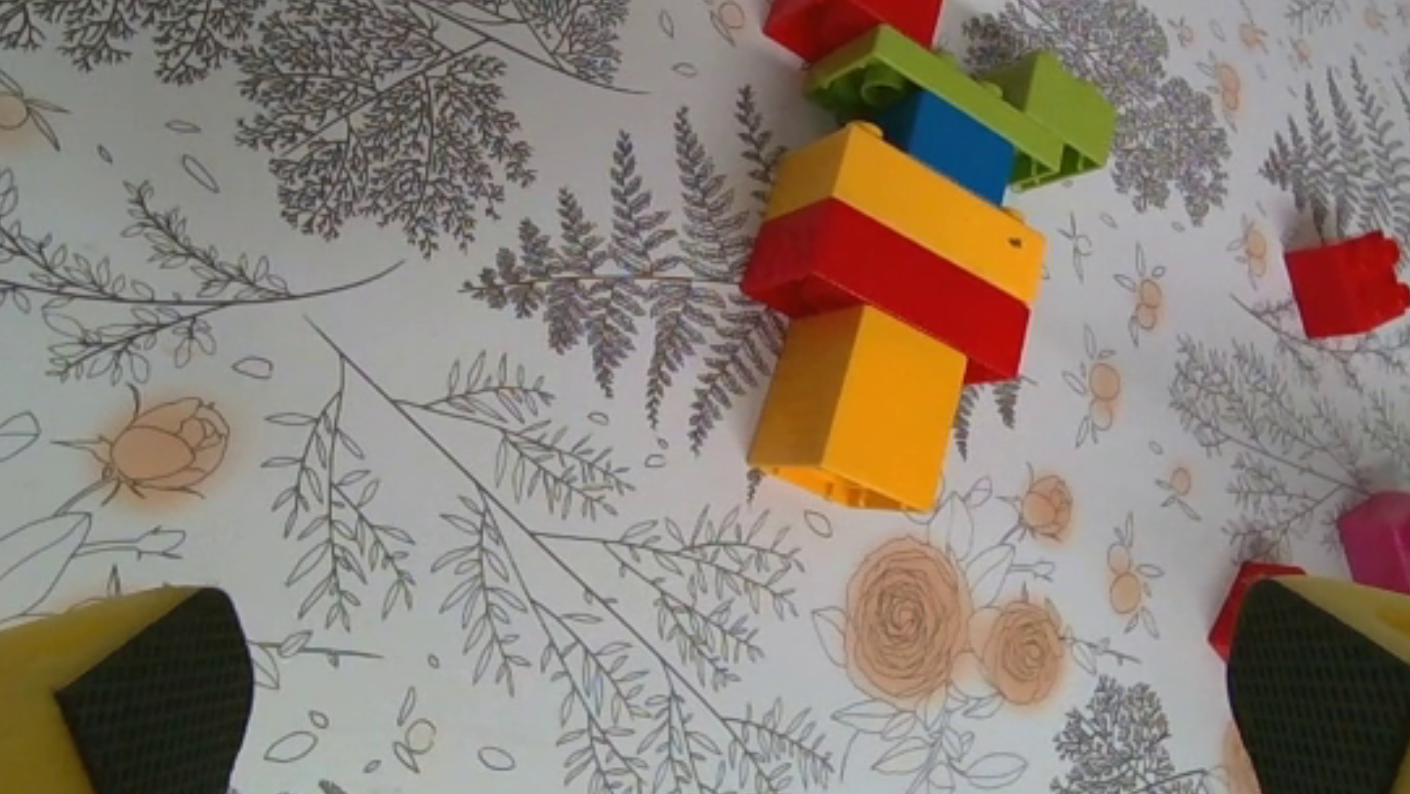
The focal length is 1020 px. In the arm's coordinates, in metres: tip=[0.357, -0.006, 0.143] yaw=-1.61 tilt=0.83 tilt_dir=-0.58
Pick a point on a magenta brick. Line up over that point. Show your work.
Magenta brick: at (1400, 541)
Where the gripper would land: (416, 564)
Offset right in the image ≈ 0.316 m
Offset up in the image ≈ -0.006 m (measured parallel to the ground, though from here the point appears above the landing spot)
Image right, in the arm's axes = (cos(yaw), sin(yaw)) = (cos(-1.61), sin(-1.61)) = (-0.039, -0.999)
Image up, in the arm's axes = (-sin(yaw), cos(yaw)) = (0.999, -0.039)
Move = offset right × image right + offset up × image up = 0.316 × (-0.039, -0.999) + (-0.006) × (0.999, -0.039) = (-0.018, -0.315) m
Target = tip + move = (0.357, -0.006) + (-0.018, -0.315) = (0.339, -0.321) m
Distance to move = √((-0.018)² + (-0.315)²) = 0.316 m
Lined up before the move (within 0.02 m)? 0.316 ≥ 0.02, so no
